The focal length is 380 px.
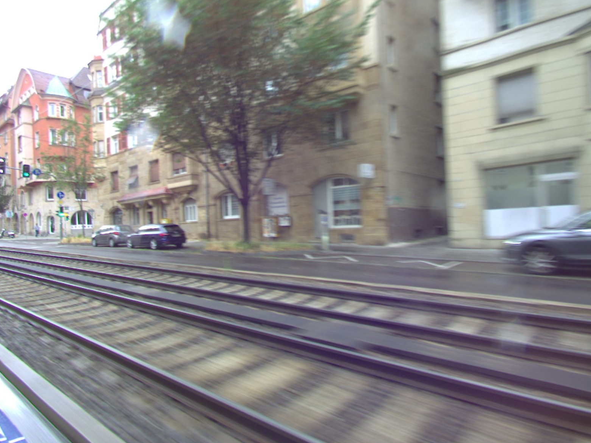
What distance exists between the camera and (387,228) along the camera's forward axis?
56.7 feet

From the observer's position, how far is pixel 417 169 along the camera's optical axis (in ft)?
66.6

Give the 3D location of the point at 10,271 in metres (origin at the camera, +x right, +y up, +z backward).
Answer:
(-10.63, -1.81, -13.79)

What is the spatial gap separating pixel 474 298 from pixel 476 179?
172 inches

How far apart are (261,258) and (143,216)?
19.0 metres

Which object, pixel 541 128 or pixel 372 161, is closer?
pixel 541 128

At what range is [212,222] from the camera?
81.4 ft

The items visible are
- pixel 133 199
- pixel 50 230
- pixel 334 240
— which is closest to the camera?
pixel 334 240

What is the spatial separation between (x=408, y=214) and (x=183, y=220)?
16228 mm

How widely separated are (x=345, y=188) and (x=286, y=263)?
6.41 metres

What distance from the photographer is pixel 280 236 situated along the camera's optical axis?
21100 mm

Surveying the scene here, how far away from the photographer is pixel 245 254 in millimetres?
15932

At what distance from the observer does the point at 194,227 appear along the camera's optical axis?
2635 cm

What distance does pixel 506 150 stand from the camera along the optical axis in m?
13.9

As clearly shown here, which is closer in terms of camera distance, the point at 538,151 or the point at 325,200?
the point at 538,151

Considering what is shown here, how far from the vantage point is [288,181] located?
805 inches

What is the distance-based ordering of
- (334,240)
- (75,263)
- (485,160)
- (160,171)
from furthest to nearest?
(160,171) > (334,240) > (75,263) > (485,160)

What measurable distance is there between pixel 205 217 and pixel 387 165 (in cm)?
1304

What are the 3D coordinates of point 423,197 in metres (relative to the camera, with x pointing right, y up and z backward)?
(7.02, 1.27, -20.86)

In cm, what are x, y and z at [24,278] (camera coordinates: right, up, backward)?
(-815, -167, -1112)

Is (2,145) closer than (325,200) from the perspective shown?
No

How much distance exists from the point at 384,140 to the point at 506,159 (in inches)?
207

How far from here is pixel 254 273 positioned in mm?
11331
